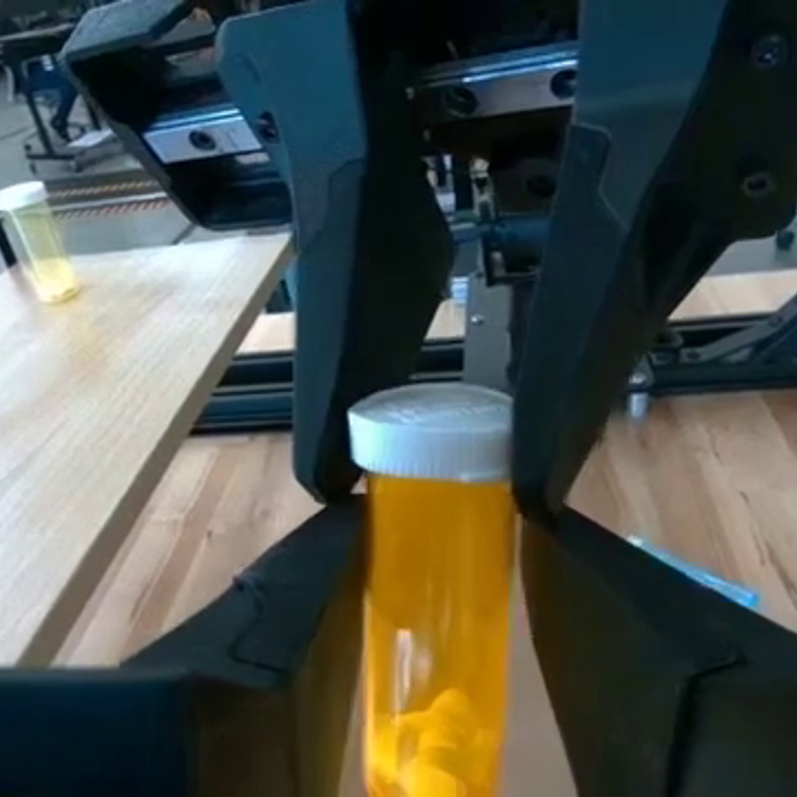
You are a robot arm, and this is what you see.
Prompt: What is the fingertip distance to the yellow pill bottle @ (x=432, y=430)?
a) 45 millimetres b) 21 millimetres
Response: b) 21 millimetres

